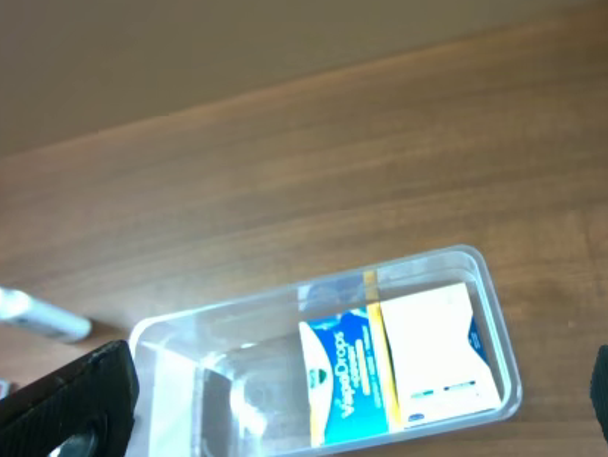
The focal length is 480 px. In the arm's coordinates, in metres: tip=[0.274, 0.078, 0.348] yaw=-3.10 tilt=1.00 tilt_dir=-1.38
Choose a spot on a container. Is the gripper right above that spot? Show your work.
Container: pixel (222, 406)
Spot straight below the gripper: (474, 454)
Offset right in the image ≈ -0.241 m
Offset up in the image ≈ 0.042 m
Image right, in the arm's axes = (cos(yaw), sin(yaw)) = (cos(-3.10), sin(-3.10)) = (-0.999, -0.042)
Image up, in the arm's axes = (-sin(yaw), cos(yaw)) = (0.042, -0.999)
Move = offset right * image right + offset up * image up = -0.241 * (-0.999, -0.042) + 0.042 * (0.042, -0.999) = (0.243, -0.032) m
Target = tip + move = (0.274, 0.078) + (0.243, -0.032) = (0.517, 0.046) m
Distance to move = sqrt(0.243^2 + (-0.032)^2) = 0.245 m
Lined up (within 0.02 m)? 0.245 >= 0.02, so no
